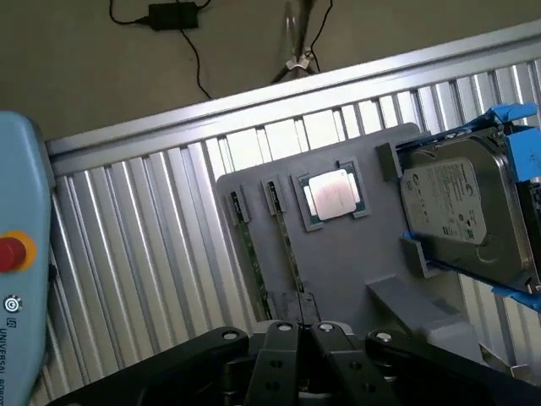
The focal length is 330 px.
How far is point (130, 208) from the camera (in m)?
0.34
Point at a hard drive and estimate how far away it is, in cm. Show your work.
Position in the image: (461, 200)
Endpoints: (446, 139), (480, 278)
Size in the image = √((480 − 446)² + (278 − 139)²) = 143 px
Real size ≈ 10.0 cm
Distance from the camera = focal length × real size / size in the image = 330 × 10.0 / 143 = 23.1 cm
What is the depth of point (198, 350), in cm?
9.4
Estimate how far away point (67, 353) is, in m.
0.34
